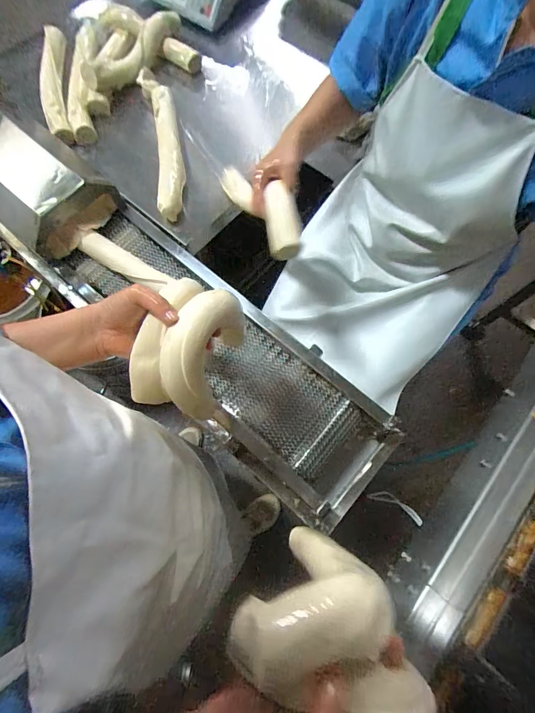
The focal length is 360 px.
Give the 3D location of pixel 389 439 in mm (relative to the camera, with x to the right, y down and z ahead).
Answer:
(245, 167, 722)

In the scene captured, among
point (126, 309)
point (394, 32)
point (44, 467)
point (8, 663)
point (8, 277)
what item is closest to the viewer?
point (8, 663)

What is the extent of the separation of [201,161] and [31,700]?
0.888 metres

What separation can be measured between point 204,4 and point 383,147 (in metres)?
0.657

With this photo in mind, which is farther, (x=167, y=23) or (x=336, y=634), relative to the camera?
(x=167, y=23)

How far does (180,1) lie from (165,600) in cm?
129.7

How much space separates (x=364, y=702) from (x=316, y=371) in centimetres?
47.7

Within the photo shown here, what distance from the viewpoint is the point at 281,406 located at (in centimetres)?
66.3

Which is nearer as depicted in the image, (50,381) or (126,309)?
(50,381)

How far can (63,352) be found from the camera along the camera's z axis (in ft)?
1.365

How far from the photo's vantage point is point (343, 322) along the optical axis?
82.2 cm

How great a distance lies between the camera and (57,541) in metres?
0.215

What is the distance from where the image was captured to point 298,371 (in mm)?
678

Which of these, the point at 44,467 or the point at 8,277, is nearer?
the point at 44,467

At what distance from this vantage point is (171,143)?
79.4 centimetres

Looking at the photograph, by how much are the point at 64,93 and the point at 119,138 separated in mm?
167

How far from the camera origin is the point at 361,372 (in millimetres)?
818

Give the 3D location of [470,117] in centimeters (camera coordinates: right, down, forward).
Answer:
(28.3, -33.4, 50.5)

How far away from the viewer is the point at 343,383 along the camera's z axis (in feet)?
2.182

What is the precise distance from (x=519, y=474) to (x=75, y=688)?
24.38 inches

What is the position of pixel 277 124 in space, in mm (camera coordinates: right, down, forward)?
(26, -627, 977)

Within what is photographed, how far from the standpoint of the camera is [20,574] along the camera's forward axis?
197 millimetres

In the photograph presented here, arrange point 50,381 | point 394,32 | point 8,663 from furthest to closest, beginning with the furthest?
point 394,32 → point 50,381 → point 8,663
